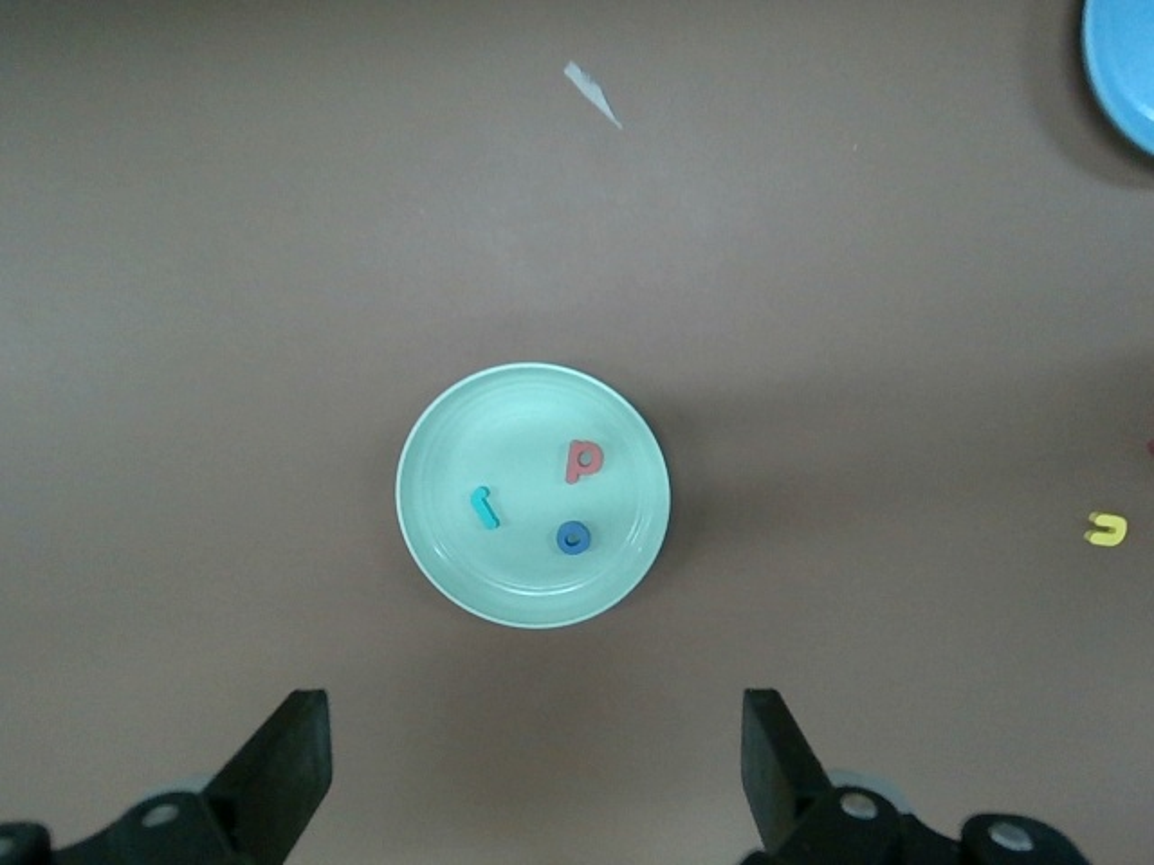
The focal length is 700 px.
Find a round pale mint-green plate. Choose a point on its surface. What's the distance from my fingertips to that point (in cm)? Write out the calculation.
Where the fingertips would meet: at (538, 704), depth ≈ 16.4 cm
Round pale mint-green plate: at (498, 431), depth ≈ 51.5 cm
Ahead = object depth - fingertip depth = 51.5 - 16.4 = 35.1 cm
Right of the fingertips ≈ -5.1 cm
Down from the fingertips ≈ -6.9 cm
Total distance = √(ahead² + right² + down²) = √(35.1² + (-5.1)² + (-6.9)²) = 36.1 cm
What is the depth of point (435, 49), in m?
0.469
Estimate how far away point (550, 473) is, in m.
0.519
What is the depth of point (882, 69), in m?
0.463
